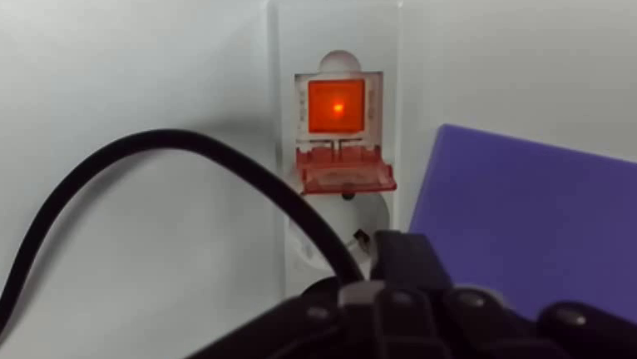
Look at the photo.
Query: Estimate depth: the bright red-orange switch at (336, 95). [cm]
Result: About 23.3 cm
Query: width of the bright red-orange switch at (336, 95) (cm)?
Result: About 2.2 cm
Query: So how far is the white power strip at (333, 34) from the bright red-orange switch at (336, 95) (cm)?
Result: About 2.3 cm
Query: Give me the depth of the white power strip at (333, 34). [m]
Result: About 0.224 m
